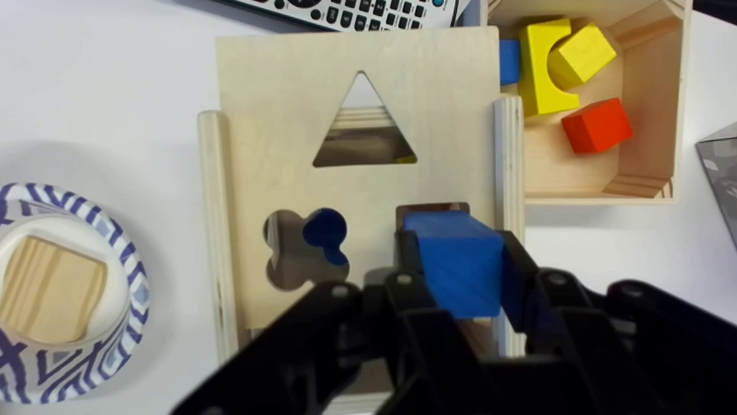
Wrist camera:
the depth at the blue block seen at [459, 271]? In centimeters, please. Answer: About 15.2 centimeters from the camera.
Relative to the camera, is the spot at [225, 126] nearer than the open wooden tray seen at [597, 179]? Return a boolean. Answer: true
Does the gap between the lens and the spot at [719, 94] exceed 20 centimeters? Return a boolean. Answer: true
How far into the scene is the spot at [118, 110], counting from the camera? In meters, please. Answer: About 0.316 meters from the camera.
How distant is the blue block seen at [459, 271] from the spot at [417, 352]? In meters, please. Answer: Roughly 0.066 meters in a straight line.
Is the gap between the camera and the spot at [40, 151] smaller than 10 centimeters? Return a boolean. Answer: false
